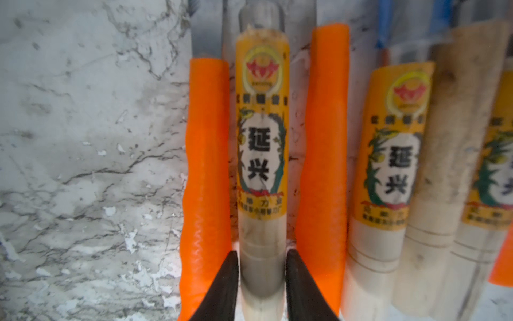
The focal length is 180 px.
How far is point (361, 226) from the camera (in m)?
0.085
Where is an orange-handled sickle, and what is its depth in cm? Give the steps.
Position in the image: (321, 228)
Edges: (303, 168), (346, 169)
Apparent size = √((346 - 303)² + (169 - 168)²) = 43 px
True size ≈ 1.9 cm
Distance from the camera = focal length · true size / apparent size = 180 · 1.9 / 43 = 8.0 cm
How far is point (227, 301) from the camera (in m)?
0.068
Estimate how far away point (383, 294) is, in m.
0.089
